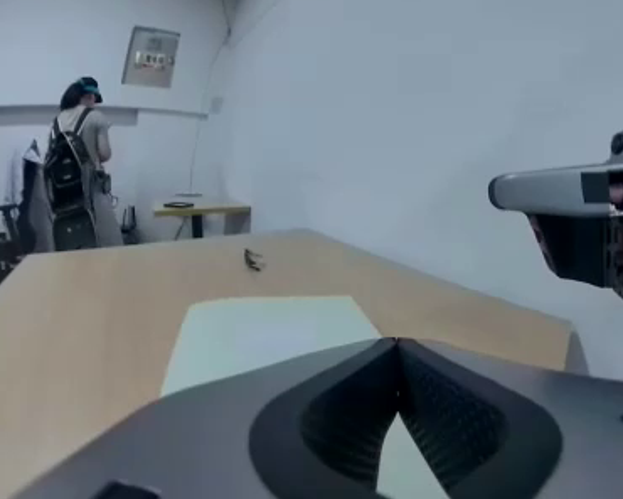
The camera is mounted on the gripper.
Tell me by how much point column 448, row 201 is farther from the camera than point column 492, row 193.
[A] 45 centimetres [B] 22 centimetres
A
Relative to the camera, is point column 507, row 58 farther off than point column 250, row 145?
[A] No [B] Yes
A
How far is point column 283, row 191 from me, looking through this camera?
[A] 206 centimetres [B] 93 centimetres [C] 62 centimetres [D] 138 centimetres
D
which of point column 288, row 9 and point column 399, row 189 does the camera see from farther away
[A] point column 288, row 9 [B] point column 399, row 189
A
